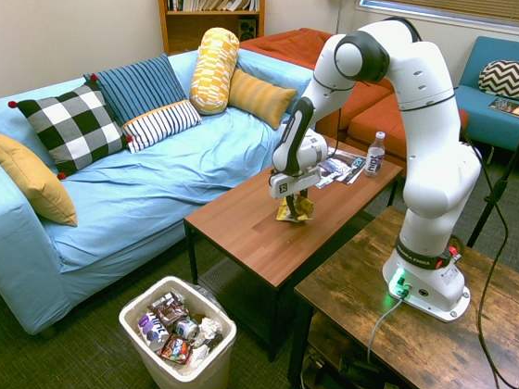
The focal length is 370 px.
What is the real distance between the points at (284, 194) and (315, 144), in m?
0.227
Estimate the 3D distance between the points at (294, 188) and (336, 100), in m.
0.396
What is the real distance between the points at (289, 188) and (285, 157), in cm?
21.1
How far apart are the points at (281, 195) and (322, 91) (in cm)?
41.7
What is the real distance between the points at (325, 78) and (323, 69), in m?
0.023
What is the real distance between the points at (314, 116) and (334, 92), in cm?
7.8
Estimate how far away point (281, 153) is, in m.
1.063
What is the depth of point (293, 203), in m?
1.281
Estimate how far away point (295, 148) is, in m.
1.023
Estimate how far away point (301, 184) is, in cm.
126.2
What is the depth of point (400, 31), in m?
0.780
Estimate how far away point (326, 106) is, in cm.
94.7
